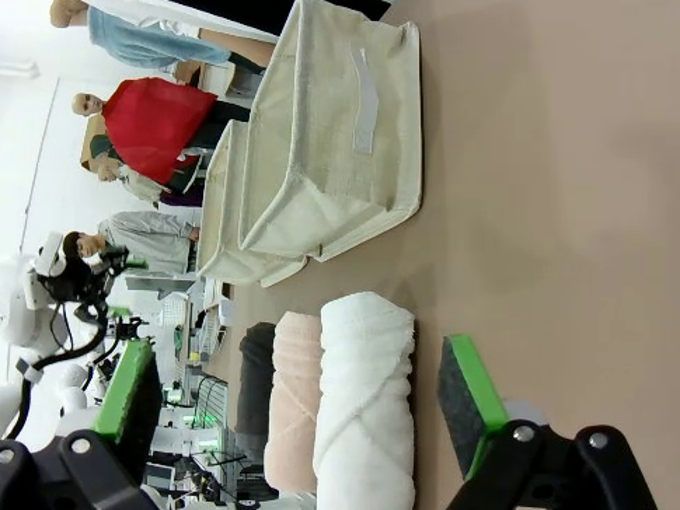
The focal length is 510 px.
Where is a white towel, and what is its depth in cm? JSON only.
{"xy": [363, 411], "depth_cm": 39.1}
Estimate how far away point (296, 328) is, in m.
0.594
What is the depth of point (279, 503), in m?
0.999
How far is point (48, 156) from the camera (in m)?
4.404
